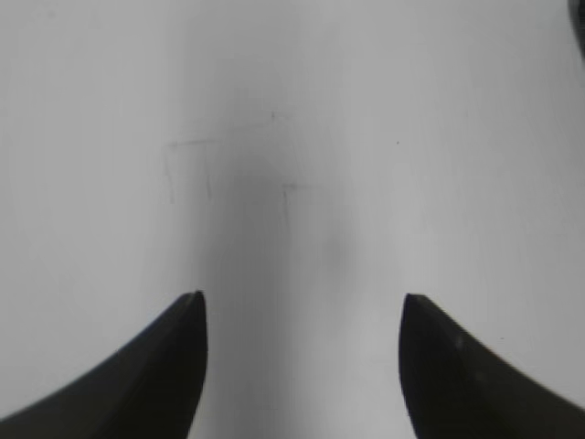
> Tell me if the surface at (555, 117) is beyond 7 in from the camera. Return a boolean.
true
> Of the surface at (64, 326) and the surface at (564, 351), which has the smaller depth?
the surface at (564, 351)
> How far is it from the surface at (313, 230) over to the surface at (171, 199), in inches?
4.0 in
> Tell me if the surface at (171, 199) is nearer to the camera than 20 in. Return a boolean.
true
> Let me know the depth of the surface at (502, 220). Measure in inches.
10.9 in
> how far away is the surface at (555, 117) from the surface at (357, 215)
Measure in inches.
5.2 in
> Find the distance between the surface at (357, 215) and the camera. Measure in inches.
11.5 in
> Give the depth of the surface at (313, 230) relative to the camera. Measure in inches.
11.6 in
